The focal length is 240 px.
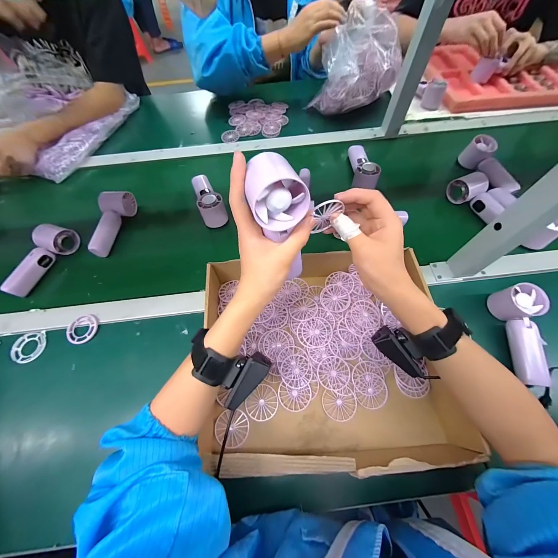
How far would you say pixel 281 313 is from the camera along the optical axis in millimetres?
426

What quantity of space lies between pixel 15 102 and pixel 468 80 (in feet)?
4.276

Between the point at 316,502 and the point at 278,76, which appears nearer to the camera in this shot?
the point at 316,502

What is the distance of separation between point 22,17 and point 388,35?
2.625 ft

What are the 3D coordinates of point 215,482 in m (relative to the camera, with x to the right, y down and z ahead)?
(-0.061, 0.196, 0.232)

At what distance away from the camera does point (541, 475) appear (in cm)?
21.2

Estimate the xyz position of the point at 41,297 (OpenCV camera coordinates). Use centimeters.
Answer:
(-48.8, 3.8, 49.6)

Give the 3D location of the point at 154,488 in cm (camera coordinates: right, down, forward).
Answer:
(-10.9, 18.2, 21.0)

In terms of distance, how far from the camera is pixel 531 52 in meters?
0.665

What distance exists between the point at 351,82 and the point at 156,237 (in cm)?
64.1

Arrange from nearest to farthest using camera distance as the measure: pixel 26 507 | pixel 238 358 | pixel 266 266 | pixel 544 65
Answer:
pixel 266 266 → pixel 238 358 → pixel 26 507 → pixel 544 65

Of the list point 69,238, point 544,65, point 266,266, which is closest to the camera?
point 266,266

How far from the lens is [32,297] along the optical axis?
485mm

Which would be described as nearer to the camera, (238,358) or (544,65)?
(238,358)

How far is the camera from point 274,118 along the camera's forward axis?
70.4 cm

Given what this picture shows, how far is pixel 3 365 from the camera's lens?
1.341ft

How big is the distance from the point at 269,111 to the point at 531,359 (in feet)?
2.700

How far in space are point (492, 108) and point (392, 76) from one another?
0.323 m

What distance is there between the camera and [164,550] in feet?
0.618

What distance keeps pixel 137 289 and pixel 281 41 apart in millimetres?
718

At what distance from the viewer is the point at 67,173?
62.6cm

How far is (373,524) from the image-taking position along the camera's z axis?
232 mm

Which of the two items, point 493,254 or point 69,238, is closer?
point 493,254
